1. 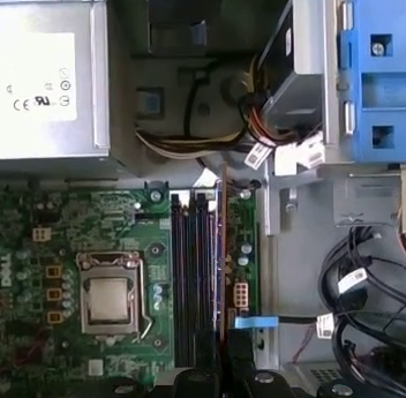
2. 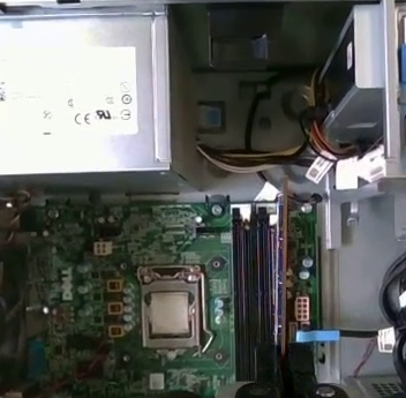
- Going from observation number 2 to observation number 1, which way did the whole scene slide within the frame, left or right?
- Left.
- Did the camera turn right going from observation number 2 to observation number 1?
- Yes.
